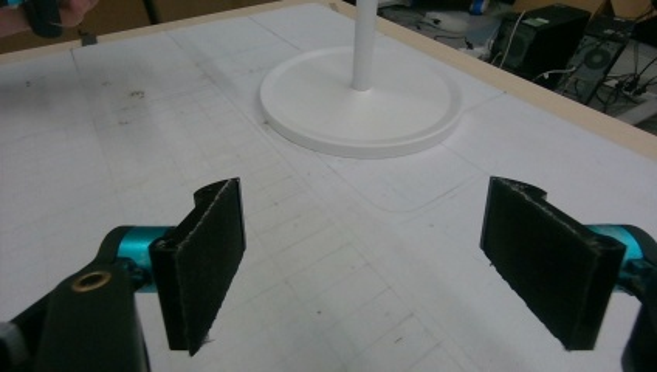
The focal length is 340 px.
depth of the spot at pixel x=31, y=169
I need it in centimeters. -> about 27.1 cm
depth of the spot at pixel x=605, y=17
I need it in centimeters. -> about 144.8 cm
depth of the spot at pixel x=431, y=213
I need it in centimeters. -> about 23.7 cm
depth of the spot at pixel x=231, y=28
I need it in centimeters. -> about 50.1 cm
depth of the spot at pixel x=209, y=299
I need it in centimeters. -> about 7.7 cm
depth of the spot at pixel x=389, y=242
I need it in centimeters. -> about 21.9 cm
